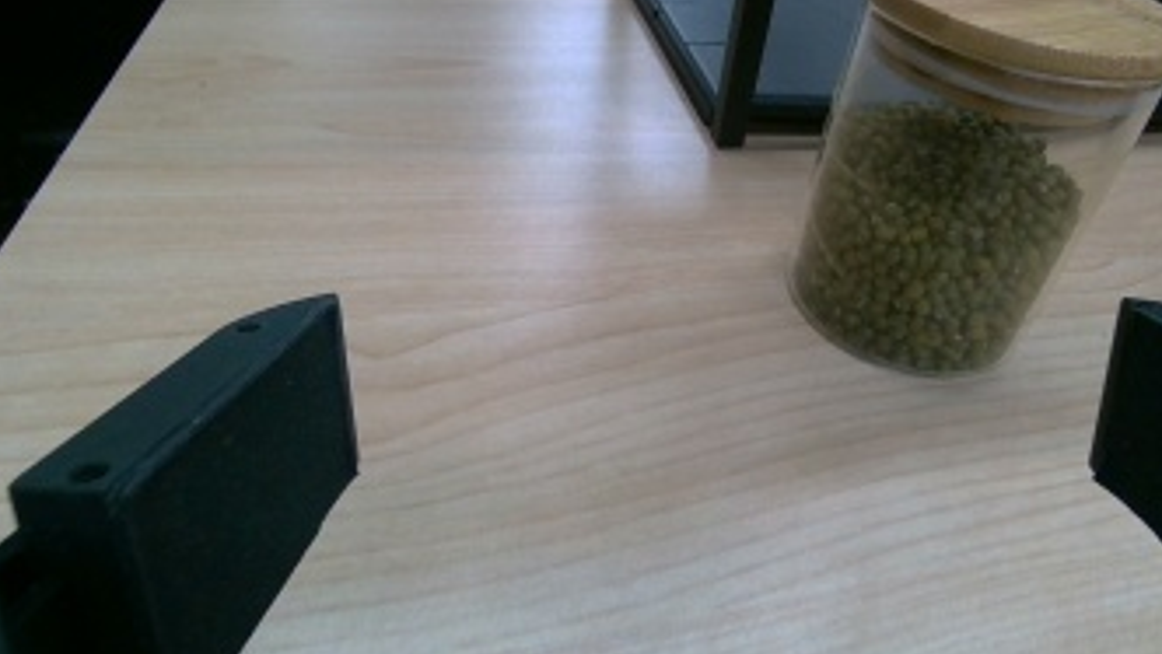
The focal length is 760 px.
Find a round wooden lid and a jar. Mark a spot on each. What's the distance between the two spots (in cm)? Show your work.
Round wooden lid: at (1002, 5), depth ≈ 15.1 cm
Jar: at (1020, 54), depth ≈ 13.8 cm
Gap in the image plane ≈ 1.4 cm
Depth gap = 15.1 − 13.8 = 1.3 cm
Straight-line distance = √(gap in the image plane² + depth gap²) = √(1.4² + 1.3²) = 1.9 cm
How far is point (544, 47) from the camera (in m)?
0.321
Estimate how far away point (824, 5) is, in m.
0.369
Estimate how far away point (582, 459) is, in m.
0.158
